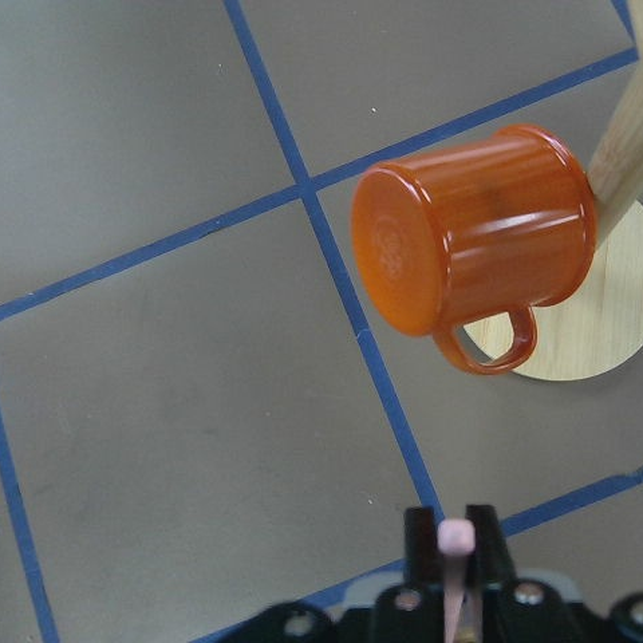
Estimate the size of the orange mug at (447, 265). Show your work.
True size: about 9.2 cm
Edge pixels: (366, 288), (594, 224)
Apparent size = sqrt((594 - 366)^2 + (288 - 224)^2) = 237 px
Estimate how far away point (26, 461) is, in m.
0.388
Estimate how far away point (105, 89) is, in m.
0.430
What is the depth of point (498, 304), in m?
0.232
